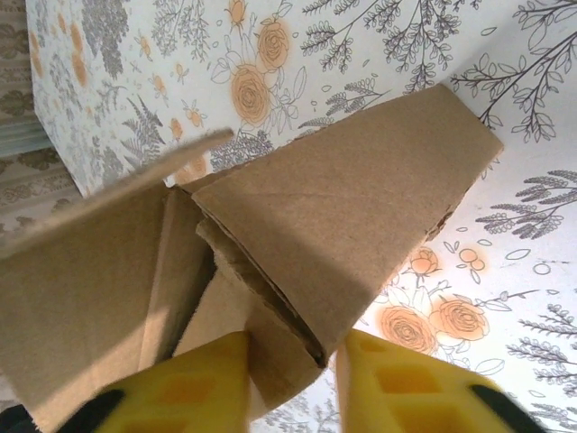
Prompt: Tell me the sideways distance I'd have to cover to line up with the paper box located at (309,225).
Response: 0.003 meters right

